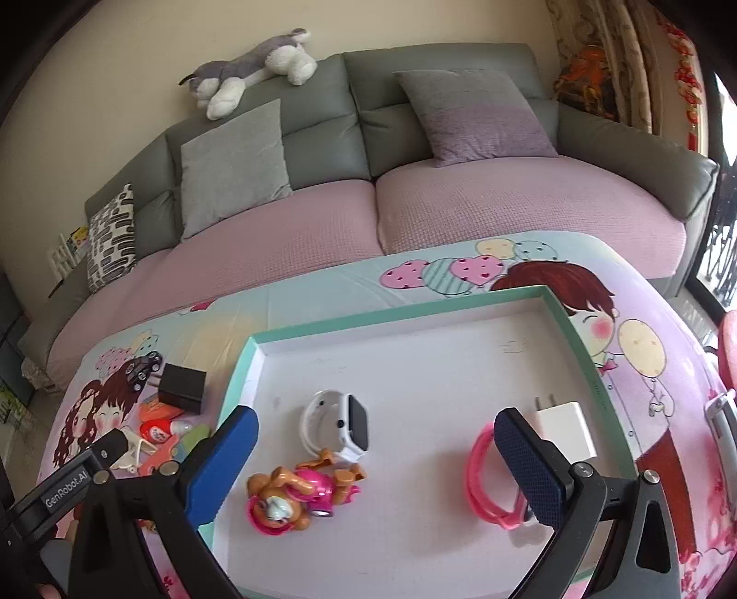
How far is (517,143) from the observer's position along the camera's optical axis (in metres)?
0.613

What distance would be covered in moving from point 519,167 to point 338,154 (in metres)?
0.551

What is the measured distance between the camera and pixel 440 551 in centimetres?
12.9

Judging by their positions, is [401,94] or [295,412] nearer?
[295,412]

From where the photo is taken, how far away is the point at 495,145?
0.620 m

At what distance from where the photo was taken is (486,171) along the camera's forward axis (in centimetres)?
55.6

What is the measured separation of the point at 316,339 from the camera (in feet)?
0.876

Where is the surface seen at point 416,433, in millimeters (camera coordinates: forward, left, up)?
(192, -30, -78)

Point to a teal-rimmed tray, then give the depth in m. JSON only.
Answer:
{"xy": [415, 318], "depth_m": 0.252}

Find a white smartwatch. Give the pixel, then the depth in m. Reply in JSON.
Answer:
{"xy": [339, 426], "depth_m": 0.172}

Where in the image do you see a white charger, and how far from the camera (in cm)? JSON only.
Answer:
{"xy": [564, 426], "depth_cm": 14.0}

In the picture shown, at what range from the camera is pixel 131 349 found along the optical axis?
36.7 centimetres

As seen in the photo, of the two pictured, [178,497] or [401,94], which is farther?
[401,94]

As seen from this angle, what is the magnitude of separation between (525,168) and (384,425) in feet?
2.234

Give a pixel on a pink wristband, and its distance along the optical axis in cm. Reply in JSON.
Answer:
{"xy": [482, 479], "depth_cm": 15.5}

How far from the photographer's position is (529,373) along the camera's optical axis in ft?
0.657

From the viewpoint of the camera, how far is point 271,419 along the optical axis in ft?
0.743

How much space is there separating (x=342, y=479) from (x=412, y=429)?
69 mm

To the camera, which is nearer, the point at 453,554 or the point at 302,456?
the point at 453,554

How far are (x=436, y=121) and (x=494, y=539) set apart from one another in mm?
860

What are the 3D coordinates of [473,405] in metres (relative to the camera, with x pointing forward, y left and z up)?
(0.196, -0.074, -0.060)
